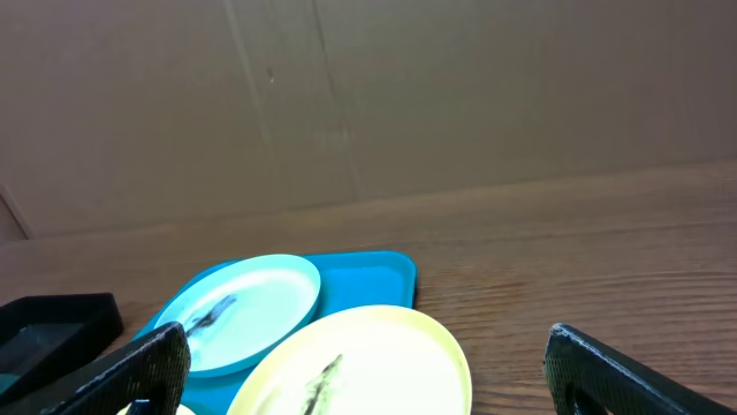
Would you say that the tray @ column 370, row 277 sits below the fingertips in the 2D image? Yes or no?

No.

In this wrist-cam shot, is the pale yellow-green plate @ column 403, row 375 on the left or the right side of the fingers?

Right.

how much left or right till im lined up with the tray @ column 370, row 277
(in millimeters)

4 mm to the right.

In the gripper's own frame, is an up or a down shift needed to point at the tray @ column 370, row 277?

Down.

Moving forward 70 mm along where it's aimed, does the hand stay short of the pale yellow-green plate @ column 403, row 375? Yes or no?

Yes.

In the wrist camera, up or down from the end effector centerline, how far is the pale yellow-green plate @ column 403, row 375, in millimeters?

175 mm down.

